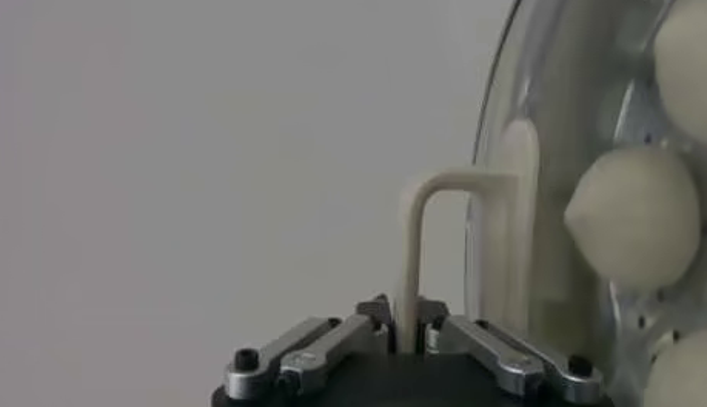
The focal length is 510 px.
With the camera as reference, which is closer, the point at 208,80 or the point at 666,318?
the point at 666,318

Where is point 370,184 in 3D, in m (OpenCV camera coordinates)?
(0.017, -0.019, 0.493)

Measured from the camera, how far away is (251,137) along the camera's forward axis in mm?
484

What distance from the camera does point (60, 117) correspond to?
472 millimetres

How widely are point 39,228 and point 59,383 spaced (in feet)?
0.467

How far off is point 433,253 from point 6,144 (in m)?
0.409

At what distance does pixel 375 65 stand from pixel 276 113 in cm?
10.5

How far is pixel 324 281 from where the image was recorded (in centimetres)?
49.5

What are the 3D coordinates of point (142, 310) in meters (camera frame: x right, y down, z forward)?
(-0.196, 0.099, 0.486)

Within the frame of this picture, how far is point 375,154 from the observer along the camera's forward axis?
0.492 meters

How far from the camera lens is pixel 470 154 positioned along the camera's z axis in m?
0.497

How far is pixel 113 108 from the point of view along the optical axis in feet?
1.555

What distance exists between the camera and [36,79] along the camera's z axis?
1.536ft

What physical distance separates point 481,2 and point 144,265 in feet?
1.349

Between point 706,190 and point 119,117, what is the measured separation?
461mm

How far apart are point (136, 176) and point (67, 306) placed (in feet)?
0.439

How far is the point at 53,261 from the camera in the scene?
0.478 m

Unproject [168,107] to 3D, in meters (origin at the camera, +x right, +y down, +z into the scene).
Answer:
(-0.172, -0.090, 0.477)

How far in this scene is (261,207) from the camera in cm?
48.8

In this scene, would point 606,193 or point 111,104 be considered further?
point 111,104

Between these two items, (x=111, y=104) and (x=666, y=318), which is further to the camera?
(x=111, y=104)
